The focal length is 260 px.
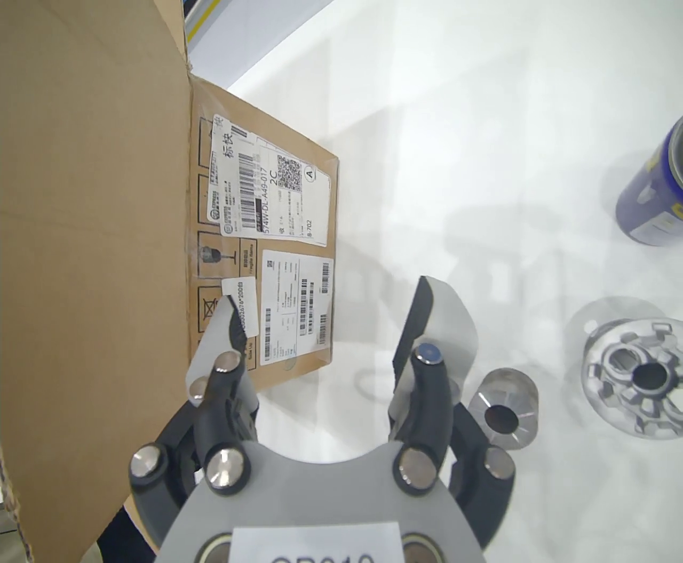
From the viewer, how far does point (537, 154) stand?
0.559 feet

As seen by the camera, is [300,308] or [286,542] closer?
[286,542]

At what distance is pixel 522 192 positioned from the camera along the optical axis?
0.583 ft

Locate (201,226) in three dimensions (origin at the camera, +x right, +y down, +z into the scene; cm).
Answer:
(-8.9, -3.8, 17.1)

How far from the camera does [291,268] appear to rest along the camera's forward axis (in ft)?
0.785

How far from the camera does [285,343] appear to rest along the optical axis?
0.798 feet

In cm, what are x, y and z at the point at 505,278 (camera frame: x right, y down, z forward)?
(12.8, -0.4, 18.8)

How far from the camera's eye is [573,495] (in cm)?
16.1

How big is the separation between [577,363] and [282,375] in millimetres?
229

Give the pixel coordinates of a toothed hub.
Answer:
(636,372)

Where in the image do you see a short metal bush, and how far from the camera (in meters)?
(503, 415), 0.152 meters

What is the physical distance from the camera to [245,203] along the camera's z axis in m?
0.195

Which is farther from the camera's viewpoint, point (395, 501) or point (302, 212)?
point (302, 212)

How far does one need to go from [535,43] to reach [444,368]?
0.249 m

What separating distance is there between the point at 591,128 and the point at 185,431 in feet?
0.880

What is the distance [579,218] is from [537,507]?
209 mm

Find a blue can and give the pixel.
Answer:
(653, 203)

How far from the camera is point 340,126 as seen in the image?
0.278 meters

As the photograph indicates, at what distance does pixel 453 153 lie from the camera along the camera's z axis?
206 millimetres

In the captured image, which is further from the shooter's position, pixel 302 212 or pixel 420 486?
pixel 302 212
